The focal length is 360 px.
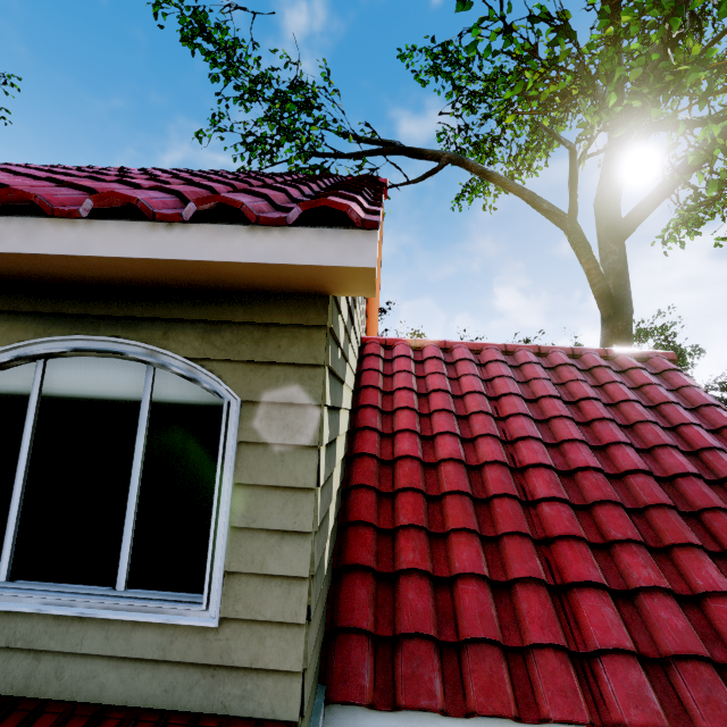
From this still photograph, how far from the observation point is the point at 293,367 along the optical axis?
2.30m

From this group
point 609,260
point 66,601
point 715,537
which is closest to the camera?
point 66,601

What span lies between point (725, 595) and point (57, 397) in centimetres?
543

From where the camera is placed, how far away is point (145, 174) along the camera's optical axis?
12.5 feet

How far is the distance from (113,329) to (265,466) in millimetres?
1341

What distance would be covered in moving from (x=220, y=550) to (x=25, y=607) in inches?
46.5

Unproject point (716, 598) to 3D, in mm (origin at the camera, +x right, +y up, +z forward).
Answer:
(3000, -1995, 3092)

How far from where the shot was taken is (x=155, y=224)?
6.34 ft

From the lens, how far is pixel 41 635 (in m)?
2.12

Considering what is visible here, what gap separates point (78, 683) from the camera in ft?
6.83

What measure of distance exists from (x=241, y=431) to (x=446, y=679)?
2.39 metres

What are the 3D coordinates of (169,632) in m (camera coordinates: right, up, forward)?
(-1.12, -1.56, 2.11)

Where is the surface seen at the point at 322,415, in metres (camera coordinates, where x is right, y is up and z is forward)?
(-0.26, -0.32, 2.27)

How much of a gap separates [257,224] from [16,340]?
1.83m

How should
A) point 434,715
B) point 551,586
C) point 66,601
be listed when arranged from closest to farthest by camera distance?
point 66,601 < point 434,715 < point 551,586

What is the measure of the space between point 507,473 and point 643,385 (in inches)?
121

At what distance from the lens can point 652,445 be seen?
448cm

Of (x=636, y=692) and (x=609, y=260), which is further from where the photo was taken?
(x=609, y=260)

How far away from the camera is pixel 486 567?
130 inches

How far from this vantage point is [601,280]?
12.0m

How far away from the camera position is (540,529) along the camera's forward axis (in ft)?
11.9

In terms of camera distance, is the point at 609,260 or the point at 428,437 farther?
the point at 609,260
